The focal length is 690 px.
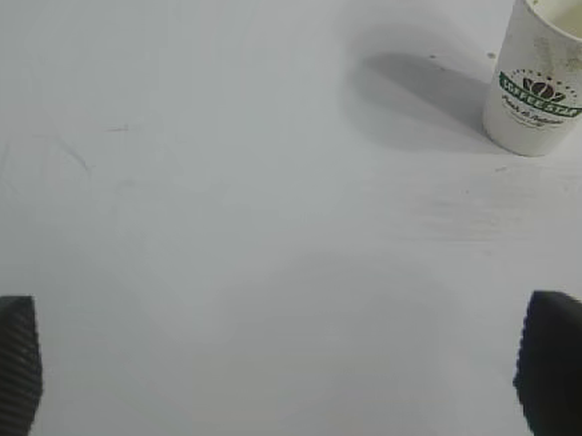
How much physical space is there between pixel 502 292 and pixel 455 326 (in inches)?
1.49

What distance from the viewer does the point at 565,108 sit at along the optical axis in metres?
0.420

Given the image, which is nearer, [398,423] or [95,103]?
[398,423]

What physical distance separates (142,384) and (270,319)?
77 millimetres

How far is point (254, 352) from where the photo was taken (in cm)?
38.2

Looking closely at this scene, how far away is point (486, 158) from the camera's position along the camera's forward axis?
0.468m

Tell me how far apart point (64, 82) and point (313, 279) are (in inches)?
9.00

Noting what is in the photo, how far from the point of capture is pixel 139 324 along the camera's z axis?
0.386m

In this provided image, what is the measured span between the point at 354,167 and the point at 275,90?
8.6 centimetres

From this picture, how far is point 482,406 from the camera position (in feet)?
1.225

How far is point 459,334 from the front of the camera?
1.296ft

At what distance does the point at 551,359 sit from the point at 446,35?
1.501 ft

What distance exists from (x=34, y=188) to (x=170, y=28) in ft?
0.551

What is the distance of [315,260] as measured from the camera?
0.415m

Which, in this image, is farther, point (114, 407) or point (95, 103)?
point (95, 103)

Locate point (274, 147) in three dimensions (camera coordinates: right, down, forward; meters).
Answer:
(-0.011, -0.048, 0.461)

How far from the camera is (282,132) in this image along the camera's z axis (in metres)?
0.468

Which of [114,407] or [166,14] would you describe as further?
[166,14]

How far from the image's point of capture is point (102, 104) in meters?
0.472

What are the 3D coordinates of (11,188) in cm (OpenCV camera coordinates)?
(-17.4, -1.8, 43.0)

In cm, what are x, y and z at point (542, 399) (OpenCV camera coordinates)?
(4.2, 3.0, 11.8)
